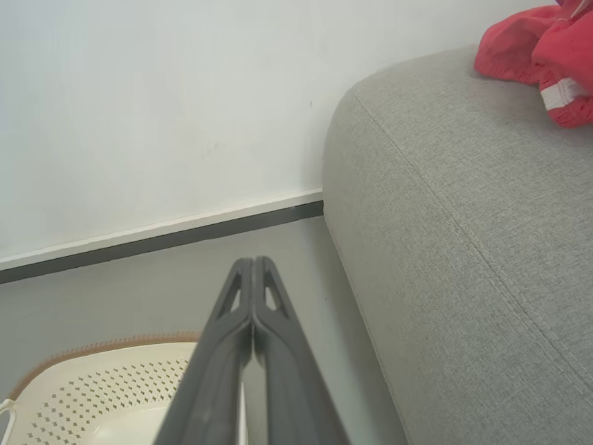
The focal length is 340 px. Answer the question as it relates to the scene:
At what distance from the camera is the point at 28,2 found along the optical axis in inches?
17.72

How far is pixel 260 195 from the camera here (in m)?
0.71

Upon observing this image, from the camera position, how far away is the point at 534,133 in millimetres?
288

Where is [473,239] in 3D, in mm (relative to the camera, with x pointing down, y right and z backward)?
(12, 127, -253)

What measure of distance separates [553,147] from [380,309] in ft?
0.64

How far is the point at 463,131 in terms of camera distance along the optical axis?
1.058 feet

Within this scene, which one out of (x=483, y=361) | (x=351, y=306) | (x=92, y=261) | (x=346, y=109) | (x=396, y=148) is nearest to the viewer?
(x=483, y=361)

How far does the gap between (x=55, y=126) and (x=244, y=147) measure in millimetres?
322

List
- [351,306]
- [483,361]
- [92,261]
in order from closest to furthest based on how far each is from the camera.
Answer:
[483,361] < [351,306] < [92,261]

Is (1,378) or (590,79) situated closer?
(590,79)

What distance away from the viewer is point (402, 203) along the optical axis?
32.2cm

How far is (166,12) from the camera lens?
496 mm

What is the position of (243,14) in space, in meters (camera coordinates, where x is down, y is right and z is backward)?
(-0.304, -0.078, -0.519)

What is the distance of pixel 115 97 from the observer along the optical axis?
1.789 ft

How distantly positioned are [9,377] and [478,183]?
77.2cm

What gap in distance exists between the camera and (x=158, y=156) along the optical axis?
616mm

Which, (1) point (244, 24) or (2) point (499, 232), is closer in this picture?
(2) point (499, 232)

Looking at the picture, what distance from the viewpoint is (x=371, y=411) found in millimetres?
451

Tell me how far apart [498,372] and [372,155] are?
0.25 meters

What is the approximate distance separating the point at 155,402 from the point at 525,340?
19.26 inches

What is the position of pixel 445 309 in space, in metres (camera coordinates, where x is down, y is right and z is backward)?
(0.063, 0.108, -0.250)

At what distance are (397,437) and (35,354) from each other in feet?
2.10

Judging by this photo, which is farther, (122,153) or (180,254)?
(180,254)
